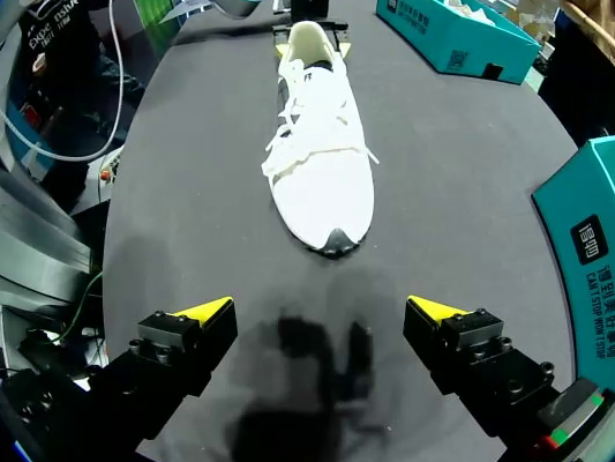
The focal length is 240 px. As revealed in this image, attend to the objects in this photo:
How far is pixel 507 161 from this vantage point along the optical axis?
0.278 metres

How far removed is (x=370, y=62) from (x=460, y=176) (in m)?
0.279

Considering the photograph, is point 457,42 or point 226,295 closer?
point 226,295

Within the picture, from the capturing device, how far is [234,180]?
28.5 centimetres

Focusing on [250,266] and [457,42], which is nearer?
[250,266]

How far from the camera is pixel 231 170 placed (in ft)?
0.954

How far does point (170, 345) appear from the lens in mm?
68

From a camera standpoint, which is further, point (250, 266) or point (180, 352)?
point (250, 266)

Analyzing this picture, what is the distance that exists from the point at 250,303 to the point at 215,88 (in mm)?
368

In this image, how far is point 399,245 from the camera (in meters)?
0.244

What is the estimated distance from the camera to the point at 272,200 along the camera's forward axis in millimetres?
272

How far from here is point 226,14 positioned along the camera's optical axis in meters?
0.380

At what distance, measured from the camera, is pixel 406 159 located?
0.932 ft

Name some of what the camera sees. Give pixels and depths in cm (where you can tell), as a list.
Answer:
- empty box [609, 261]
- shoe [317, 155]: 20.9 cm

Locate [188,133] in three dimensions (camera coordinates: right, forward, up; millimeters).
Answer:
(-186, 324, 146)

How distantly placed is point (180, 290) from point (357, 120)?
0.851ft

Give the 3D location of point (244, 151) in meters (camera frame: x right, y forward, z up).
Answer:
(-0.084, 0.301, 0.102)

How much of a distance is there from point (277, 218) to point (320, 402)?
196 mm
